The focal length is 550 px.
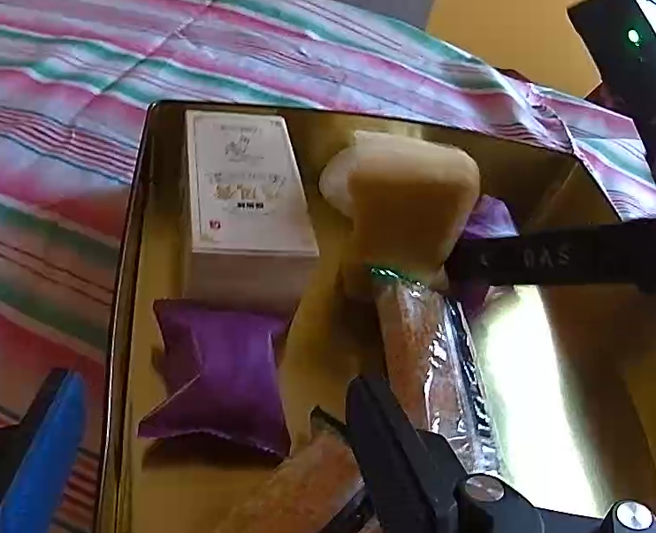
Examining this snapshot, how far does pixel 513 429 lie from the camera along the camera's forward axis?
248mm

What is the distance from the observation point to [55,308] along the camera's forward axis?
222 mm

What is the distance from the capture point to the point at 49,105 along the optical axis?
312 mm

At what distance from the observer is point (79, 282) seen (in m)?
0.236

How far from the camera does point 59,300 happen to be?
22.5 cm

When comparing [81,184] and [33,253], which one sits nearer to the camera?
[33,253]

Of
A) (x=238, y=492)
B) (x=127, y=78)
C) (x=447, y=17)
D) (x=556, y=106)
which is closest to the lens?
(x=238, y=492)

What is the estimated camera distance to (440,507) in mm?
79

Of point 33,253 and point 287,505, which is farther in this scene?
point 33,253

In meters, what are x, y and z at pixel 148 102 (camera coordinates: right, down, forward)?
(-0.119, -0.111, 0.339)

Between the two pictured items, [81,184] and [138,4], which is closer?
[81,184]

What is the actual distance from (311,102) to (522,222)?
0.575ft

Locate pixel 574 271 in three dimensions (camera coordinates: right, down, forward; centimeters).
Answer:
(7.9, 0.3, 16.0)

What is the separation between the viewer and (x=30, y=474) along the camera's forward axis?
0.077 metres

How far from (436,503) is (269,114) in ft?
0.762

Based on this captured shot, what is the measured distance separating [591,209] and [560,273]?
0.616 feet

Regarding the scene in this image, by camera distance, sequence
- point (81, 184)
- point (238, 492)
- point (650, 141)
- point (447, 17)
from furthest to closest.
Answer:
point (447, 17) > point (81, 184) > point (238, 492) > point (650, 141)

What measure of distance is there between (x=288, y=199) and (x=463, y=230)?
9.4cm

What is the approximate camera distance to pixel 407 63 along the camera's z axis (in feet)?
1.559

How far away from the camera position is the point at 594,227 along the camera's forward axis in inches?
6.29

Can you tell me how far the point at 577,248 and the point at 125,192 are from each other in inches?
9.03

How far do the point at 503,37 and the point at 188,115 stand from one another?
2.819 feet

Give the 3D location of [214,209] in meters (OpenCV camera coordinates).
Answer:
(-0.046, -0.023, 0.217)
